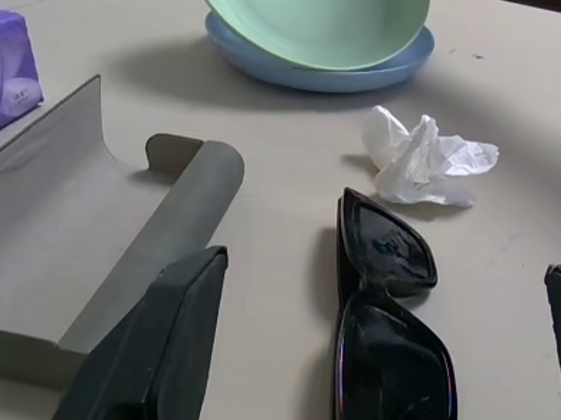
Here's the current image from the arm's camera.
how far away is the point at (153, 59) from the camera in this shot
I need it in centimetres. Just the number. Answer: 47.6
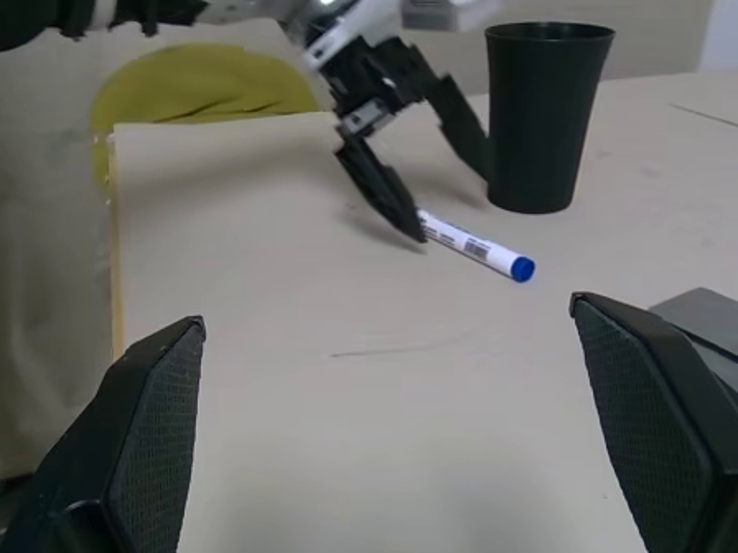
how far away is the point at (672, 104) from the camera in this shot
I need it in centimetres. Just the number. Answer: 73.5
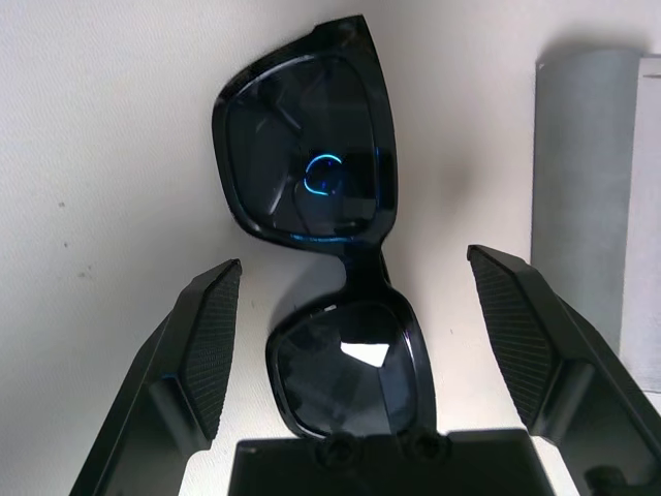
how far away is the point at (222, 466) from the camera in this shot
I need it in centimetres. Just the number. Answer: 14.6
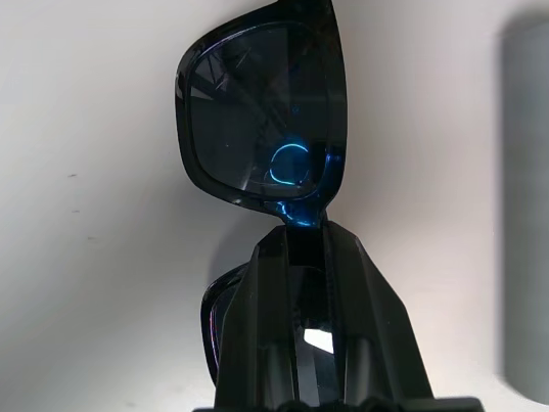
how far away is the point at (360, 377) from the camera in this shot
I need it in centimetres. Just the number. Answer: 7.6
